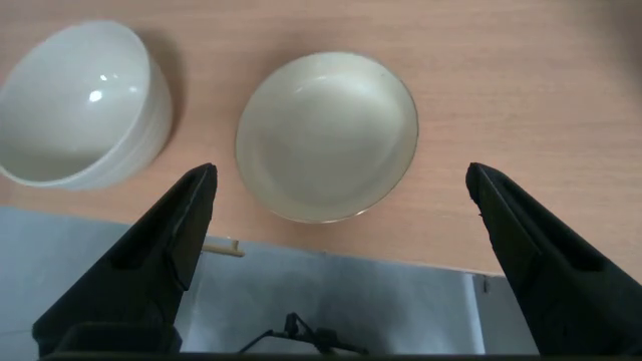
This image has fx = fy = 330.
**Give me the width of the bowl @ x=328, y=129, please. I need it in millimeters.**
144 mm

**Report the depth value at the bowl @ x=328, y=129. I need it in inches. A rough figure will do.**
10 in

